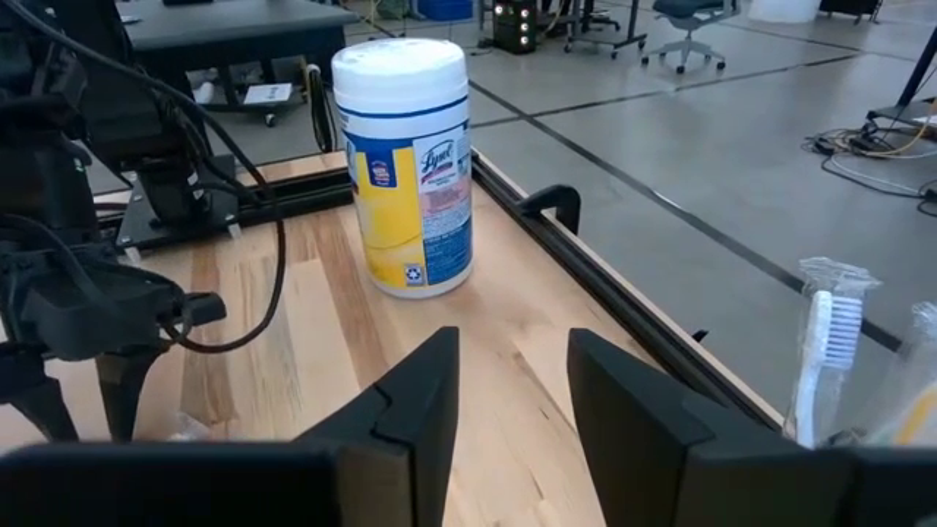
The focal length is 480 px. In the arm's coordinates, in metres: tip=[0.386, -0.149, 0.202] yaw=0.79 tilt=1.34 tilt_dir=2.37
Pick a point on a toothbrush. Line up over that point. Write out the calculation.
Toothbrush: pixel (835, 322)
Spot straight below the gripper: below the picture
Offset right in the picture ≈ 0.131 m
Offset up in the picture ≈ 0.061 m
Picture right, in the arm's axes = (cos(yaw), sin(yaw)) = (cos(0.79), sin(0.79)) = (0.704, 0.710)
Picture up, in the arm's axes = (-sin(yaw), cos(yaw)) = (-0.710, 0.704)
Move = offset right × picture right + offset up × picture up = 0.131 × (0.704, 0.710) + 0.061 × (-0.710, 0.704) = (0.049, 0.136) m
Goal = tip + move = (0.386, -0.149) + (0.049, 0.136) = (0.435, -0.013) m
Length of the move = √(0.049² + 0.136²) = 0.145 m
Lined up already (within 0.02 m)? 0.145 ≥ 0.02, so no
